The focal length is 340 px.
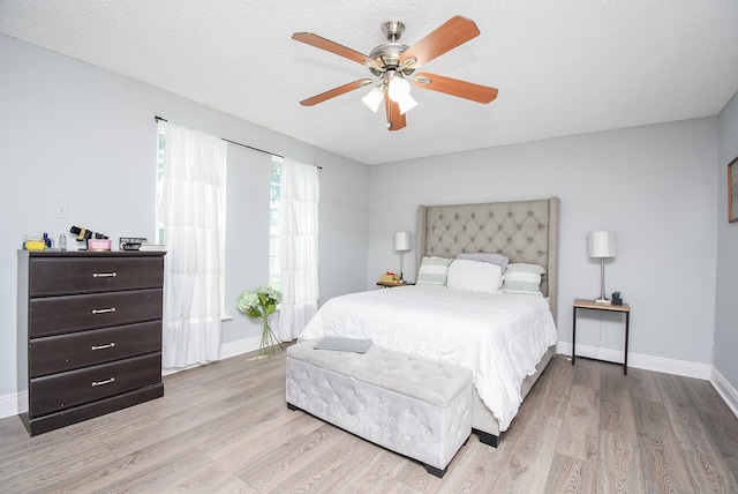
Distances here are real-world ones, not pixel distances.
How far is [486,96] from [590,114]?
1.95 m

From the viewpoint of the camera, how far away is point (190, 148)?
3.13 m

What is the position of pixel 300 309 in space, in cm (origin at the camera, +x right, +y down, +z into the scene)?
(-86, 79, 422)

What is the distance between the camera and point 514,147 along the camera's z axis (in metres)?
4.23

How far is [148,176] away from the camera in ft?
9.59

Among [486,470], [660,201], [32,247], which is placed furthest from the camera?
[660,201]

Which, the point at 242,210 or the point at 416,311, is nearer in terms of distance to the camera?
the point at 416,311

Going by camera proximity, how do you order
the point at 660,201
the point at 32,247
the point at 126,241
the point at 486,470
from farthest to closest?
1. the point at 660,201
2. the point at 126,241
3. the point at 32,247
4. the point at 486,470

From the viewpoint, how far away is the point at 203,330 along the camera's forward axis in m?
3.24

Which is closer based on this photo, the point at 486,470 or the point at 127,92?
the point at 486,470

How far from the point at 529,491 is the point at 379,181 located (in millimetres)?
4455

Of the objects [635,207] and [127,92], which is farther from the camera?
[635,207]

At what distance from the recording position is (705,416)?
2.46 meters

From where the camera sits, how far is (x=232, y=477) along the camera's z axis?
174 centimetres

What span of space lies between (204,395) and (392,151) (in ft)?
12.0

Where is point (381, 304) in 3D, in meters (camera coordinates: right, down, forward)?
(0.10, 0.46, 2.72)

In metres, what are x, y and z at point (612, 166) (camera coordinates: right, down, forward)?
(2.65, -0.87, 3.65)

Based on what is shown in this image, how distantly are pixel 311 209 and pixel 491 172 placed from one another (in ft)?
7.88

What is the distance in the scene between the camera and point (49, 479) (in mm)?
1688

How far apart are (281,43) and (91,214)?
6.38ft

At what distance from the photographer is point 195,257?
10.3 ft

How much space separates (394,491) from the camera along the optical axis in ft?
5.45

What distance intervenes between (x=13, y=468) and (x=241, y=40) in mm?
2755
